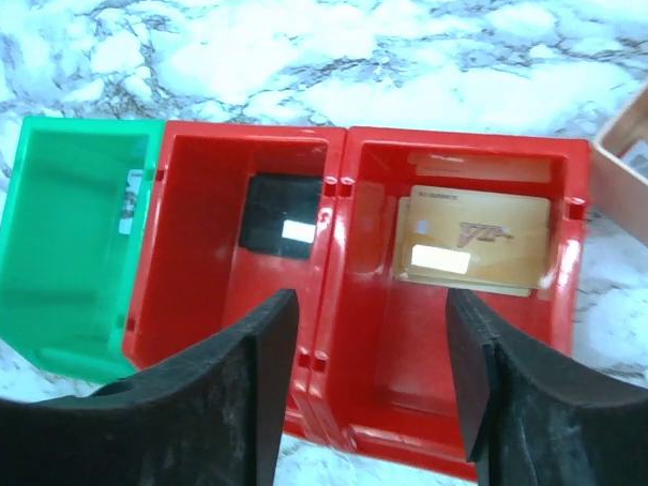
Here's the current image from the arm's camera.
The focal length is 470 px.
Suppose a fan blew on the gold card near (475, 231) from the side that faces the centre of the picture. Which way would it get pushed, left or right? Answer: Right
Starting from the middle of the photo, should the arm slide right or left to touch the gold card near (475, 231)? Answer: Right
